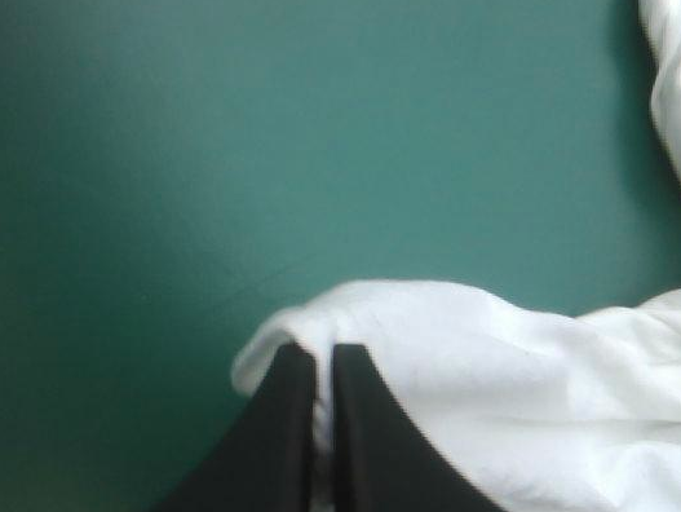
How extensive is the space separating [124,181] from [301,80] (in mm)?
115

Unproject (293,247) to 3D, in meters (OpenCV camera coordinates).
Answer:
(-0.026, -0.005, 0.352)

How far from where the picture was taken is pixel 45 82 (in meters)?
0.346

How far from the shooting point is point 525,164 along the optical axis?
37.3 cm

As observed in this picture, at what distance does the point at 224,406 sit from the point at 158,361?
0.042m

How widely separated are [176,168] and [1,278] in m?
0.106

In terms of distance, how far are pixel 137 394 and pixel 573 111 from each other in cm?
29.2

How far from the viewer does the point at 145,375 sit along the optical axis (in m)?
0.335

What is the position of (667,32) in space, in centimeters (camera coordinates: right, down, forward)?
(18.8, -12.9, 37.1)

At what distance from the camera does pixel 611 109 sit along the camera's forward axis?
38.2 centimetres

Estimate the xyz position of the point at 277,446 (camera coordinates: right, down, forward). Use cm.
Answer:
(-0.8, 2.4, 8.2)

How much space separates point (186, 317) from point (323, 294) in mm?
74

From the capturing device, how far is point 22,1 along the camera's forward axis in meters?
0.349

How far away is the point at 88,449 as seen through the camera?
328mm

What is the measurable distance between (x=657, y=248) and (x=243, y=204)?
237 millimetres

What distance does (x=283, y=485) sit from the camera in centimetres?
7.4

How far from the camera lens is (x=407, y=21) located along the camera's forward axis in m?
0.374

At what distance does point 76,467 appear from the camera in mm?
326
